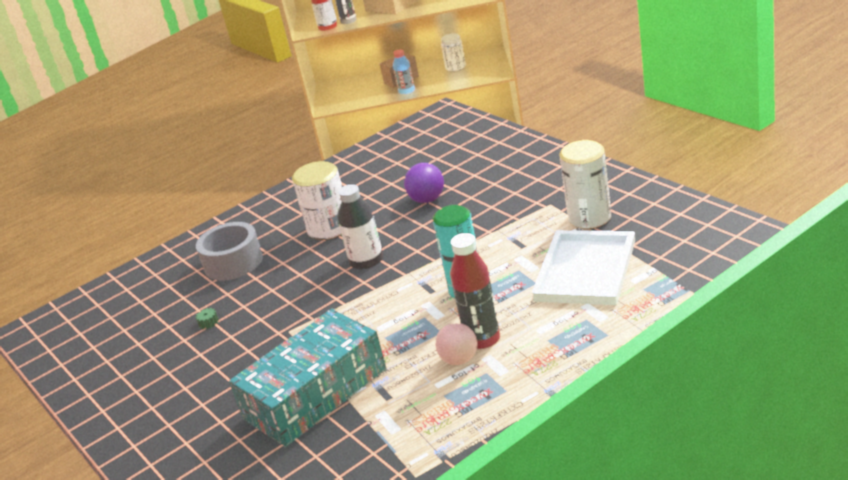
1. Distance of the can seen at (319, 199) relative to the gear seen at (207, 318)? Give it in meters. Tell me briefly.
approx 0.26 m
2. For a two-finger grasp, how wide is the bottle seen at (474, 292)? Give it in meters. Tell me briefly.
About 0.05 m.
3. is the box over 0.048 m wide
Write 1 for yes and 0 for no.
1
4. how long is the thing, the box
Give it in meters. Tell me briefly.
0.20 m or so.
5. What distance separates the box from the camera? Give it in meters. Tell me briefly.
It's 1.36 m away.
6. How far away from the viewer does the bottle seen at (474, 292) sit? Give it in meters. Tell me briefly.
I'd say 1.39 m.
